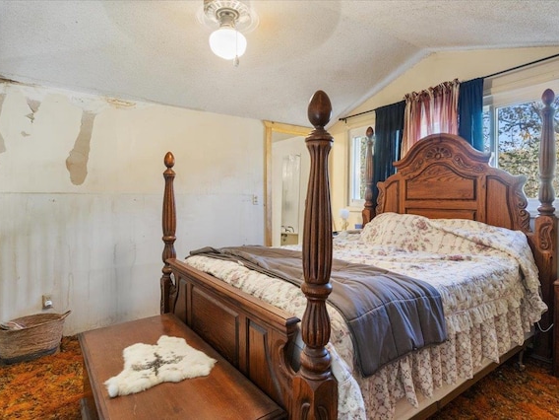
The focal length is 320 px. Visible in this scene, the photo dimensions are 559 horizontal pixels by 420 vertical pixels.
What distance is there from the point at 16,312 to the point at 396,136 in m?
4.05

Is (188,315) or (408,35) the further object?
(408,35)

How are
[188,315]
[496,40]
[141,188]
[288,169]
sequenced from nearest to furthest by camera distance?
[188,315], [496,40], [141,188], [288,169]

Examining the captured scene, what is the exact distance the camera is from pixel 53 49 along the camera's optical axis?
2482 mm

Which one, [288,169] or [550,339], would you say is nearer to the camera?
[550,339]

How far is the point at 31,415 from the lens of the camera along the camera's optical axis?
6.12 ft

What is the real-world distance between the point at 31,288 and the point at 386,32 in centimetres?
379

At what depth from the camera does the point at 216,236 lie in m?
3.80

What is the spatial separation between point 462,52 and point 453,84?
1.08 feet

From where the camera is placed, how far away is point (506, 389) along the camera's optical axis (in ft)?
6.90

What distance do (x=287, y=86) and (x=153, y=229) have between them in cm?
208

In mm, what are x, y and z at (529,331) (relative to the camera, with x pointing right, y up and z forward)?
(1855, -901, 2397)

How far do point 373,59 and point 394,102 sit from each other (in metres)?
0.71

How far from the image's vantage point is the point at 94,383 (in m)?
1.35

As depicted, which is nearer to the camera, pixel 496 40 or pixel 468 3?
pixel 468 3

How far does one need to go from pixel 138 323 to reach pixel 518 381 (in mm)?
2575

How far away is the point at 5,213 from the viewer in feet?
8.82

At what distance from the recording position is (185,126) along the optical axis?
3557 mm

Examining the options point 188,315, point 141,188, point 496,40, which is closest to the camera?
point 188,315

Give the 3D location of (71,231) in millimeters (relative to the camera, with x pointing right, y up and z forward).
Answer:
(-1916, -195, 2962)

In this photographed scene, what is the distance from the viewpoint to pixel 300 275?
1.63 metres

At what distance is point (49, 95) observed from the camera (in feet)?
9.39

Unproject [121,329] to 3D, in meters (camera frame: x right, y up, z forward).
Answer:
(-0.95, -0.72, 1.94)
